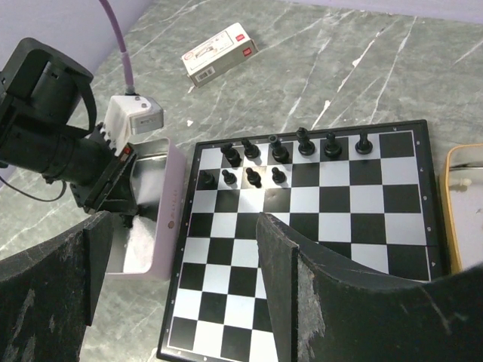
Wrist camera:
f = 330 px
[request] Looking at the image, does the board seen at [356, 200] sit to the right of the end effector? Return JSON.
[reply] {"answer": true}
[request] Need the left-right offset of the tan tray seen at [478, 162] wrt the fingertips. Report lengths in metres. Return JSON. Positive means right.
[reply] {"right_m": 0.286}
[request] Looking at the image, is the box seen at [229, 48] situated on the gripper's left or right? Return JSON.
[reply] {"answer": "right"}
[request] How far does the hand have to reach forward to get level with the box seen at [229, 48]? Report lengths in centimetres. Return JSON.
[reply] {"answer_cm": 40.5}
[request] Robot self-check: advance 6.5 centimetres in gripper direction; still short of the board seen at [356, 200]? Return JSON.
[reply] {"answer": true}
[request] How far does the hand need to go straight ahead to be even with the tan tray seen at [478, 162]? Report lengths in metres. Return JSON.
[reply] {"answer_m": 0.140}
